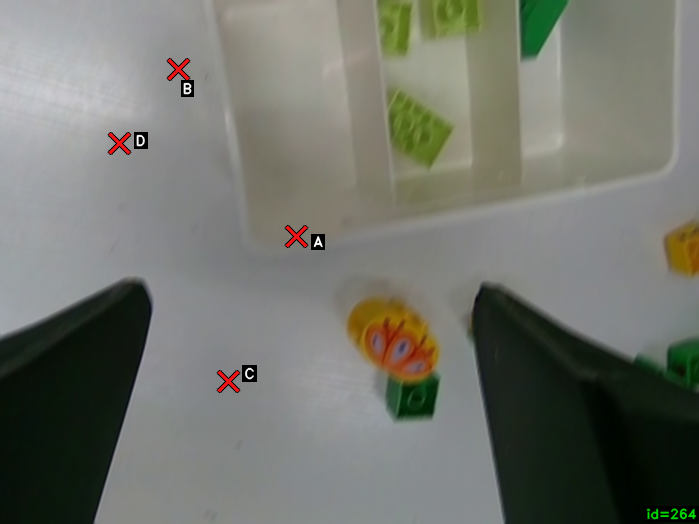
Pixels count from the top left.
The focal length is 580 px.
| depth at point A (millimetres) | 301 |
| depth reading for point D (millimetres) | 341 |
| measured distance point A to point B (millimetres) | 133 |
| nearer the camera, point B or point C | point B |
